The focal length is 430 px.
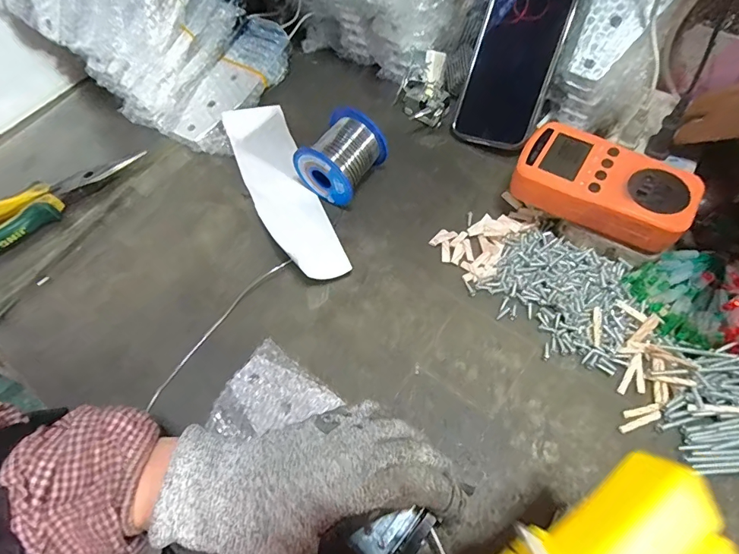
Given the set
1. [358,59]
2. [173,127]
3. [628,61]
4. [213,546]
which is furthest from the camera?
[358,59]

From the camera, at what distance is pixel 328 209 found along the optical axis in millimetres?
406

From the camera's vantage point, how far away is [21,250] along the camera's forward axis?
15.89 inches

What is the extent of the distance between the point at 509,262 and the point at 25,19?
1.589ft

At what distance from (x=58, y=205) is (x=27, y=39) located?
0.625ft

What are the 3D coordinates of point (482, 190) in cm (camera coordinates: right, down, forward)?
(10.6, -8.2, 40.3)

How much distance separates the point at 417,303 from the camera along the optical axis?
35.9 cm

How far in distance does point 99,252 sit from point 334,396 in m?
0.27

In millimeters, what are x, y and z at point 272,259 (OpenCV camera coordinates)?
(-85, -15, 375)

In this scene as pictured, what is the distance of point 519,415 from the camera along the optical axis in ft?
1.03

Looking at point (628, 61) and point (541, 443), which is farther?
point (628, 61)

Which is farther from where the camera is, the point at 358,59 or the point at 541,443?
the point at 358,59

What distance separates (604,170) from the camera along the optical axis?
0.33 metres

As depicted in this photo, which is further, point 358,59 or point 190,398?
point 358,59

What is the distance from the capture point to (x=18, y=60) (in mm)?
464

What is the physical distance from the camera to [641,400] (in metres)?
0.31

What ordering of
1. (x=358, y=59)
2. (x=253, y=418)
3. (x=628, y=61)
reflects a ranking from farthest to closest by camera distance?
1. (x=358, y=59)
2. (x=628, y=61)
3. (x=253, y=418)

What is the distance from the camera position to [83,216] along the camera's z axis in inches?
16.45

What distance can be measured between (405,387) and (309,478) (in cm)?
11.3

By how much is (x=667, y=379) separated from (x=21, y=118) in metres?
0.69

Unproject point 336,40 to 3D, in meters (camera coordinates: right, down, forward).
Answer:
(-0.039, -0.276, 0.502)

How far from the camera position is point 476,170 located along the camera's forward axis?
415 millimetres
